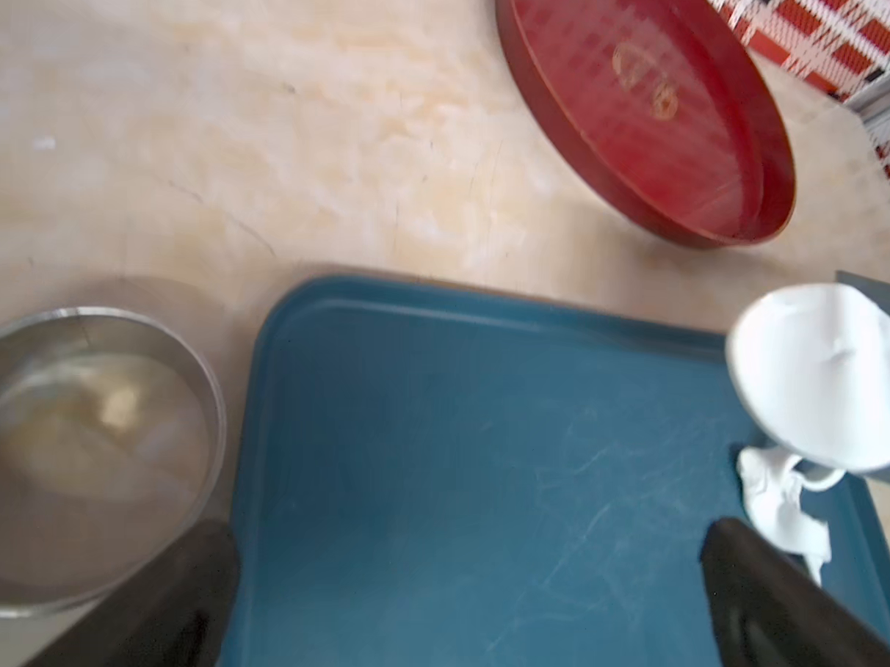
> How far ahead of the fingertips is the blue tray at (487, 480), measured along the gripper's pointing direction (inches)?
3.3 inches
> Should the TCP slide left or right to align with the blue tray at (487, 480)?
right
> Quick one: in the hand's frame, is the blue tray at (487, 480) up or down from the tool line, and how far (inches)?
down: 3.1 inches
